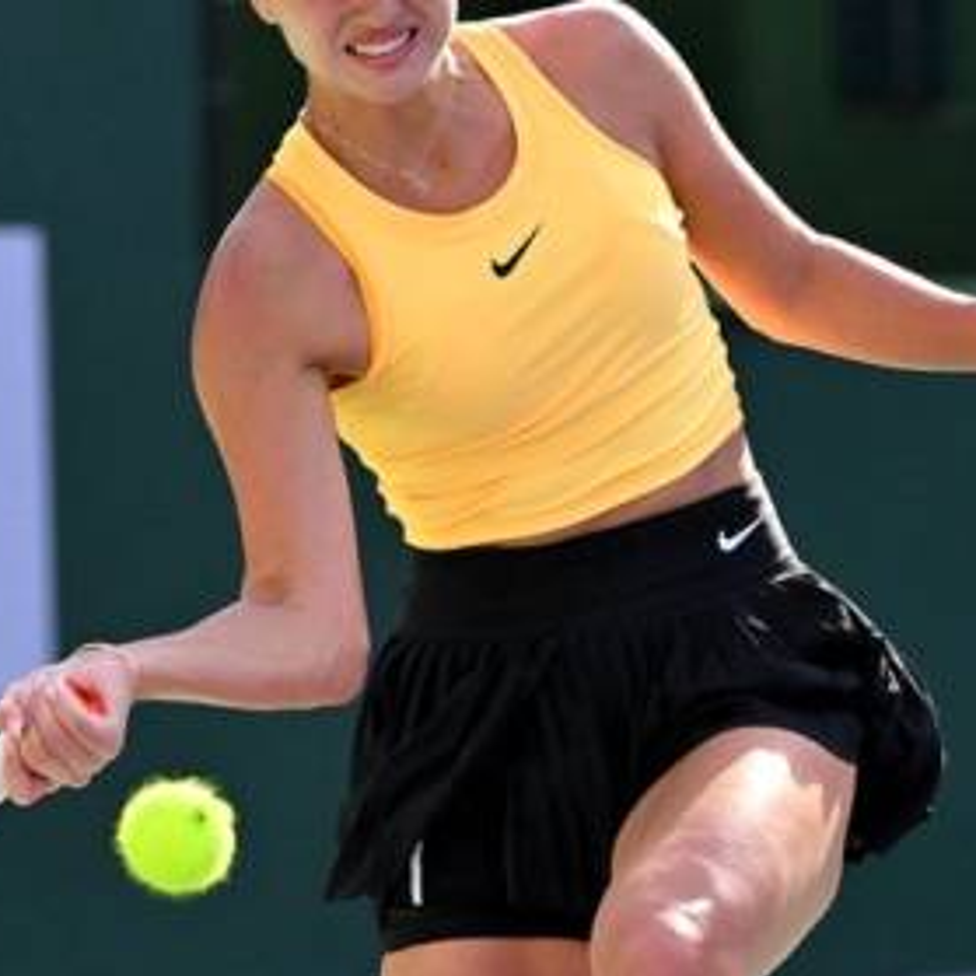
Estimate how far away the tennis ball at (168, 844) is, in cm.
839.8
